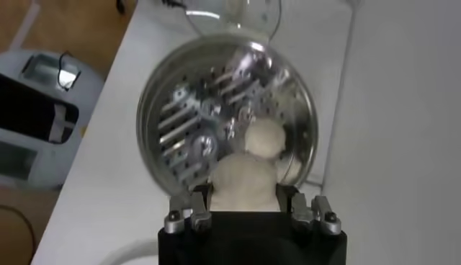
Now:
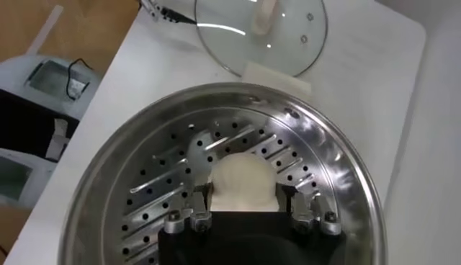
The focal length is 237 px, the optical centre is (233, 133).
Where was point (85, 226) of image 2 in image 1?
[143, 123]
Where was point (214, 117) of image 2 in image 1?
[209, 65]
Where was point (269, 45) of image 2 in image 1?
[239, 25]
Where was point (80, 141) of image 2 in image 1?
[105, 100]
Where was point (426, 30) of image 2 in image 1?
[352, 9]
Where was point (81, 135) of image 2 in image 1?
[105, 95]
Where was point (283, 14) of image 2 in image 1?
[248, 1]
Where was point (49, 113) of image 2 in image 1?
[49, 99]
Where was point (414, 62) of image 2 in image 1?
[345, 32]
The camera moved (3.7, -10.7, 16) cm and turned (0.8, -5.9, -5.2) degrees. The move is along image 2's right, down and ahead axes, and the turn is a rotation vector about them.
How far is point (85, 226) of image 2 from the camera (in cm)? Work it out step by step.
Match in image 1: (143, 123)
Lens distortion: small
Without the rotation = (143, 123) rotated by (-0.8, 5.9, 5.2) degrees = (171, 120)
Disparity in y = 120 - 226 = -106 px
Pixels from centre = 120 - 133 = -13 px
Depth = (focal length · move down - pixels from centre · move ahead) / disparity = (237 · (-10.7) - (-13) · 16) / (-106) = (-2535.9 - (-208)) / (-106) = -2327.9 / (-106) = 22.0 cm
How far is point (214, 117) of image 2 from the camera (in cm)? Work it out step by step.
Match in image 1: (209, 65)
Lens distortion: small
Without the rotation = (209, 65) rotated by (-0.8, 5.9, 5.2) degrees = (240, 68)
Disparity in y = 68 - 117 = -49 px
Pixels from centre = 68 - 133 = -65 px
Depth = (focal length · move down - pixels from centre · move ahead) / disparity = (237 · (-10.7) - (-65) · 16) / (-49) = (-2535.9 - (-1040)) / (-49) = -1495.9 / (-49) = 30.5 cm
